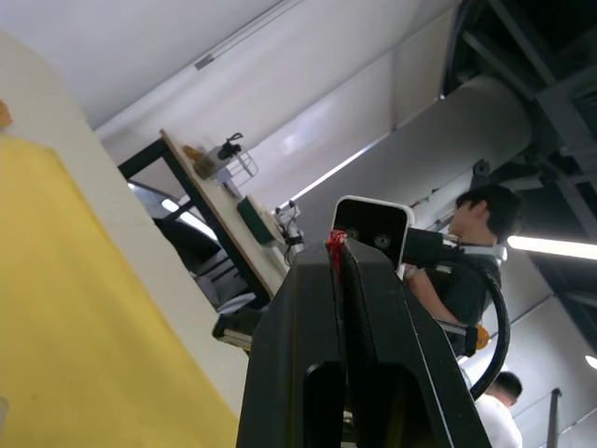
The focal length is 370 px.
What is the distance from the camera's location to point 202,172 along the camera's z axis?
1.332m

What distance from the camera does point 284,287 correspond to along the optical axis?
0.074 metres

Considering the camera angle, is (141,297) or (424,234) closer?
(424,234)

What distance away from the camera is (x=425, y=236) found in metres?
0.205

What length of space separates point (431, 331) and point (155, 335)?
0.455 metres

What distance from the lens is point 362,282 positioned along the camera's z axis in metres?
0.073

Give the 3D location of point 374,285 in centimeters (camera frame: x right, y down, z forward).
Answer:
(1.5, 1.2, 7.2)

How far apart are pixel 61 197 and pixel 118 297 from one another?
0.501 ft

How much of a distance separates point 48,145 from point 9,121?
13.0 centimetres

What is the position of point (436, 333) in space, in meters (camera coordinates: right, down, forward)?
(0.024, 0.019, 0.064)

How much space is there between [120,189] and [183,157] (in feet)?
1.842

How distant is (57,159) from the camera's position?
1.682 ft

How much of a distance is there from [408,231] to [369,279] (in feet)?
0.460

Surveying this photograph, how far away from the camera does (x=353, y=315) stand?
2.88 inches

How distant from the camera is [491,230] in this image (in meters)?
1.226

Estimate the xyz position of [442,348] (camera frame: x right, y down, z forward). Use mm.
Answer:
(25, 21, 62)

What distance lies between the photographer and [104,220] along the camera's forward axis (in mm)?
573

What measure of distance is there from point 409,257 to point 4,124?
0.490 metres

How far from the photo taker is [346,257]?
88 mm
